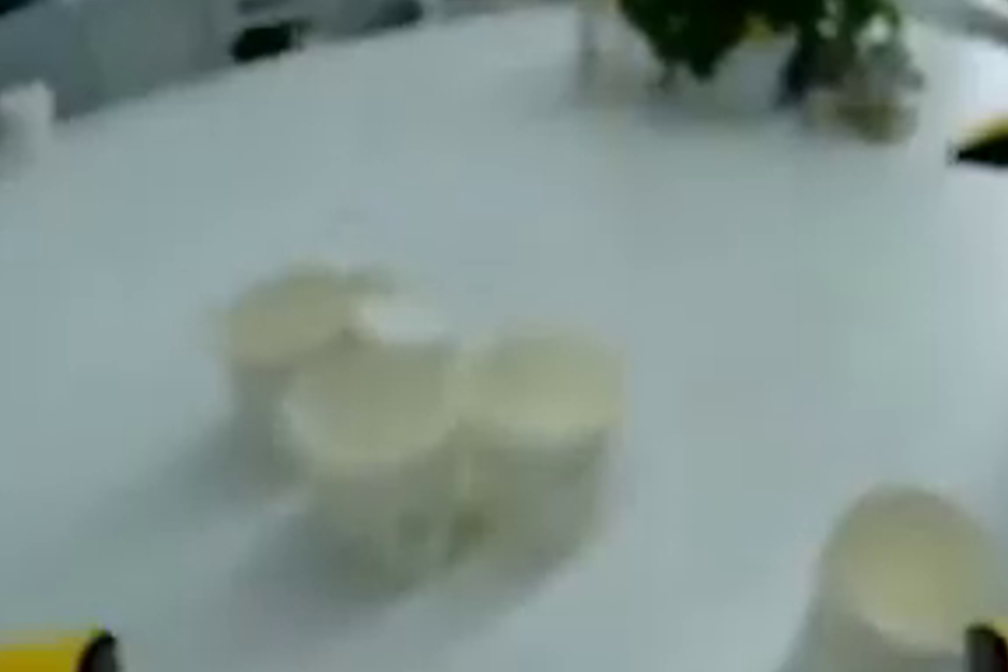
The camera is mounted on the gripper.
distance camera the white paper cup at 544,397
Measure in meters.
0.304
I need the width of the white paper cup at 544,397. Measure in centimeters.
5.7
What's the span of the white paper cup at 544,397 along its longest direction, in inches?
3.9
